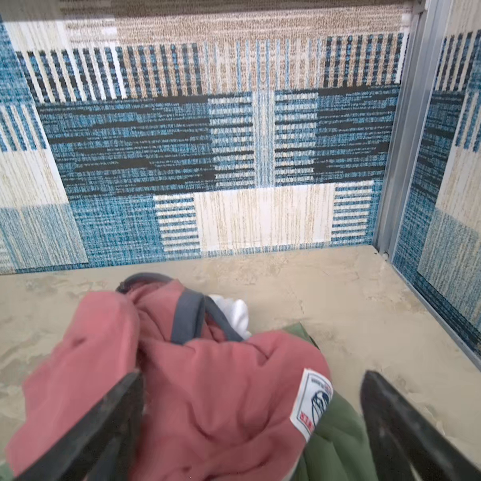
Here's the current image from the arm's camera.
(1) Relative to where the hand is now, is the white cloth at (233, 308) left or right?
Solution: From what I can see, left.
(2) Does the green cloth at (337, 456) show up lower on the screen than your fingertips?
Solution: Yes.
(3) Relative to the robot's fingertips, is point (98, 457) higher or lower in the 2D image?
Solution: In the 2D image, point (98, 457) appears lower than the robot's fingertips.
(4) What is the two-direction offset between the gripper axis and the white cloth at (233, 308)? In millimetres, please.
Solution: It's 16 millimetres to the left and 91 millimetres down in the gripper's frame.
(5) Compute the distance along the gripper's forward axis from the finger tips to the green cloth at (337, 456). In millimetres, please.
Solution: Something like 37 millimetres.
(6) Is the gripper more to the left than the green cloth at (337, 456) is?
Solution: yes
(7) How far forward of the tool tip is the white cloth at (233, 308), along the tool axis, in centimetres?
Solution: Approximately 15 centimetres.
